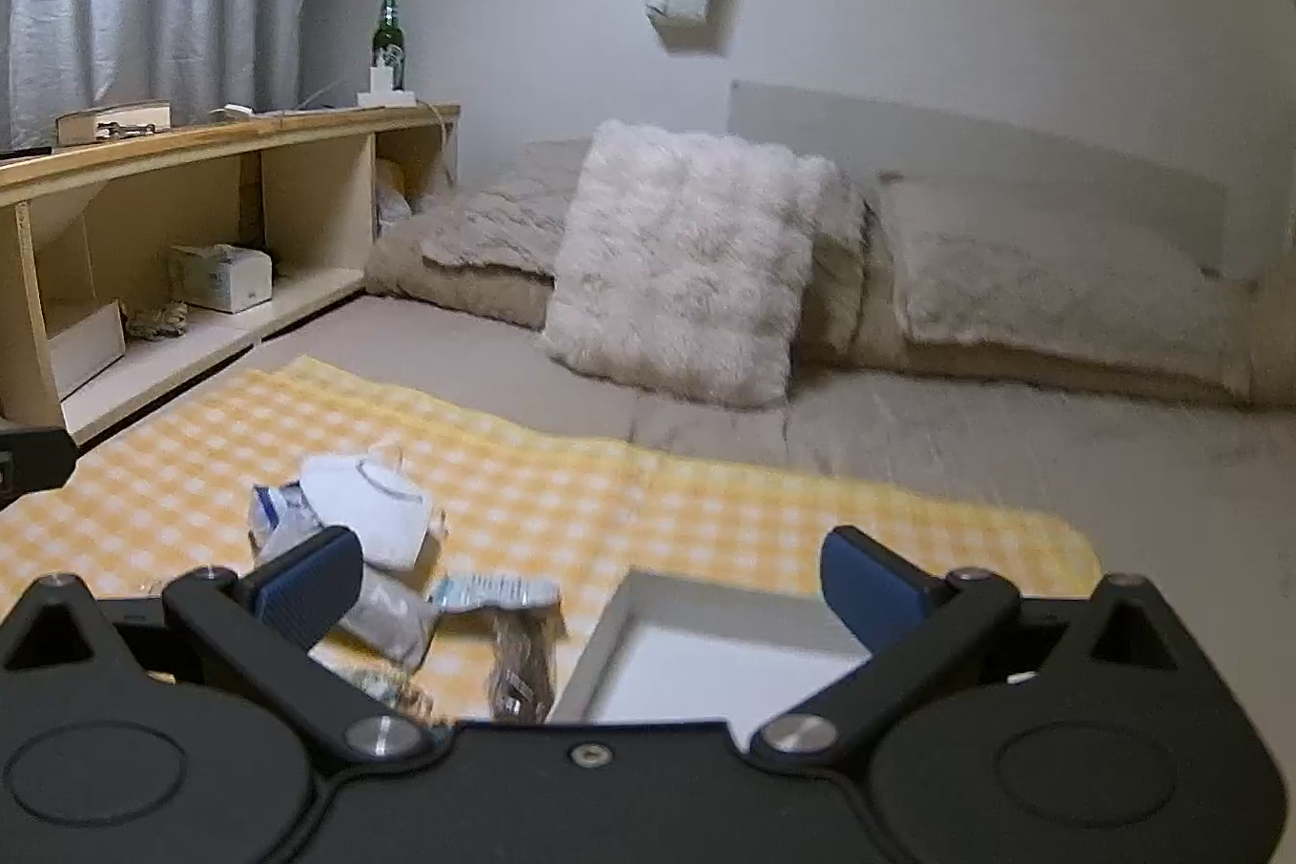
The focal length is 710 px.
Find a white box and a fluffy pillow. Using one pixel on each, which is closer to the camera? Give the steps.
White box: at (86, 341), depth ≈ 69.4 cm
Fluffy pillow: at (689, 234), depth ≈ 91.8 cm
Compare the depths: 69.4 < 91.8
Answer: white box
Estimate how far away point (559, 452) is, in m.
0.76
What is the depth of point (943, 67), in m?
1.17
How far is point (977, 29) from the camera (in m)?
1.12
